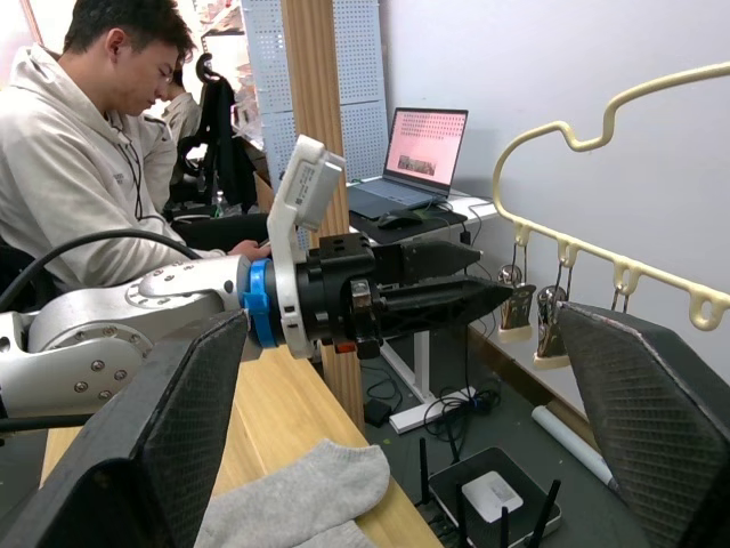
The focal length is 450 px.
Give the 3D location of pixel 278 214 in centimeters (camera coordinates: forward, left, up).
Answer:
(22.9, 4.4, 2.9)

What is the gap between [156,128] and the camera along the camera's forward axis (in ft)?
3.12

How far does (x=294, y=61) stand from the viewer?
44.1 centimetres

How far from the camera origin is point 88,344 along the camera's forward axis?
205 mm

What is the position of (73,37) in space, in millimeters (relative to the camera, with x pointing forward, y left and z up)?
(812, 535, 428)

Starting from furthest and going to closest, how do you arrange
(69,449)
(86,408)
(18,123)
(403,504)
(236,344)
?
(18,123) > (403,504) > (86,408) > (236,344) > (69,449)

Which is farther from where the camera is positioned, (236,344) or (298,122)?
(298,122)

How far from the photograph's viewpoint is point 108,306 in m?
0.22

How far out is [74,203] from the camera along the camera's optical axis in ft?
2.47

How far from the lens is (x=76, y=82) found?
82.0 centimetres

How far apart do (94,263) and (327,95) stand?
54.3 centimetres

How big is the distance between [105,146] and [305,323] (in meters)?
0.79

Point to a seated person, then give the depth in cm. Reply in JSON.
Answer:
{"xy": [81, 150], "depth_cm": 77.3}

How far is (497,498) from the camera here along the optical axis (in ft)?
3.79

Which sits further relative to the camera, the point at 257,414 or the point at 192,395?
the point at 257,414

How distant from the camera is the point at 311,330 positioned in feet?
0.79

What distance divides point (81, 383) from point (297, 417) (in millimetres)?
334

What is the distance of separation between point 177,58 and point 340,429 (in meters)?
0.76
